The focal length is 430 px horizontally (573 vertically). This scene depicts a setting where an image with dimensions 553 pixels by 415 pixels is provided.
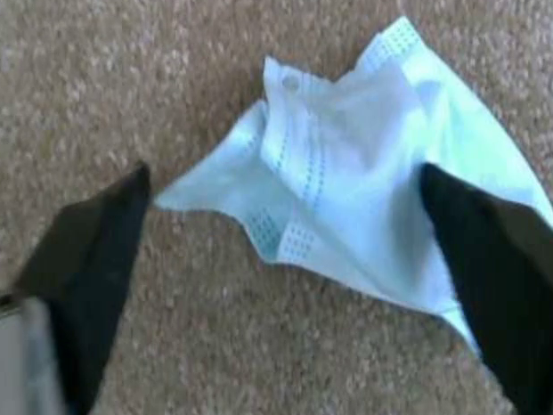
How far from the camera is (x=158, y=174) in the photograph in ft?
0.471

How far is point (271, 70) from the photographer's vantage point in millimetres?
145

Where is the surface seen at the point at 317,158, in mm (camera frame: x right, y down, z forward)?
(12, -11, 127)

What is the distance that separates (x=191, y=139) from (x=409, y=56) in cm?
7.8

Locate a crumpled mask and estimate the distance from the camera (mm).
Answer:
(367, 167), 129 mm

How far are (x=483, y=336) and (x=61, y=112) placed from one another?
0.135 meters

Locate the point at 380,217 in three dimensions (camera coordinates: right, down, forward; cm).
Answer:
(3.1, 0.2, 13.2)

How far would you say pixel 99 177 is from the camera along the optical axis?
140 millimetres

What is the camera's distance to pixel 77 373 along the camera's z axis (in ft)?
0.266

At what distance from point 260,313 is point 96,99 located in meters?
0.078

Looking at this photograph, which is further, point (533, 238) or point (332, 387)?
point (332, 387)

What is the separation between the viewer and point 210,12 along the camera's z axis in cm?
15.1

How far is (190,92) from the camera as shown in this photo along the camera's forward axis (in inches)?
5.80

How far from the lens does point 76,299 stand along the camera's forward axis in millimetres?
80

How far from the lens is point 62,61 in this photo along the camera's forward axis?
0.142 m

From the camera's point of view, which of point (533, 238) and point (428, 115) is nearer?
point (533, 238)

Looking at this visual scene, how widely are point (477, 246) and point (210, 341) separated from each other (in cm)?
8.3
